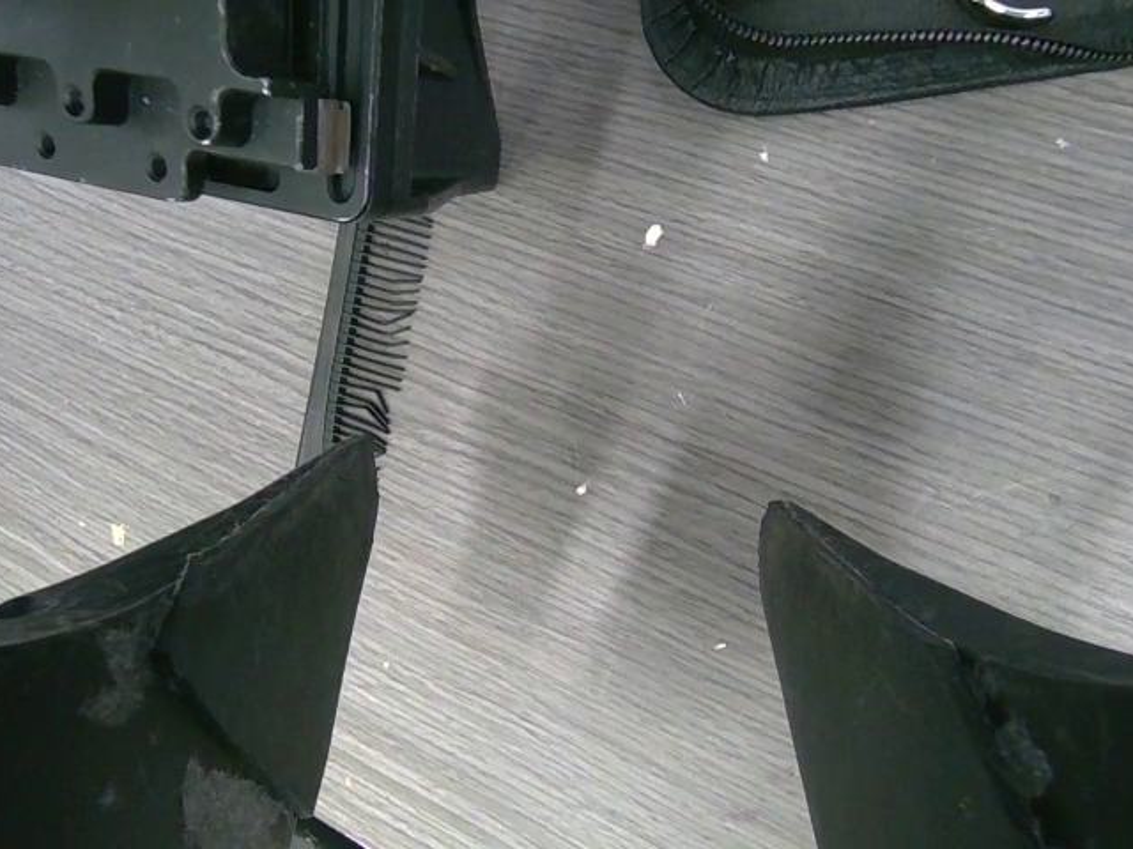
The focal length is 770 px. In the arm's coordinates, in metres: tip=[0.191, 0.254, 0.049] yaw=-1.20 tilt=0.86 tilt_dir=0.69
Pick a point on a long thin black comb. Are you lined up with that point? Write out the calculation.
Long thin black comb: at (379, 264)
Spot straight below the gripper: (614, 485)
Error right in the picture ≈ -0.063 m
Error up in the picture ≈ 0.054 m
Picture right, in the arm's axes = (cos(yaw), sin(yaw)) = (cos(-1.20), sin(-1.20)) = (0.362, -0.932)
Picture up, in the arm's axes = (-sin(yaw), cos(yaw)) = (0.932, 0.362)
Move = error right × picture right + error up × picture up = -0.063 × (0.362, -0.932) + 0.054 × (0.932, 0.362) = (0.028, 0.078) m
Goal = tip + move = (0.191, 0.254) + (0.028, 0.078) = (0.219, 0.332) m
Length of the move = √(0.028² + 0.078²) = 0.083 m
Lined up (within 0.02 m)? 0.083 ≥ 0.02, so no
